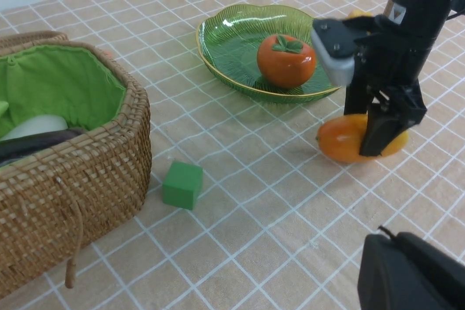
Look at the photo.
[INFO] range to the persimmon at pixel (286, 61) (centimeters): 56.2
[INFO] the persimmon at pixel (286, 61) grasp width (centimeters): 8.9
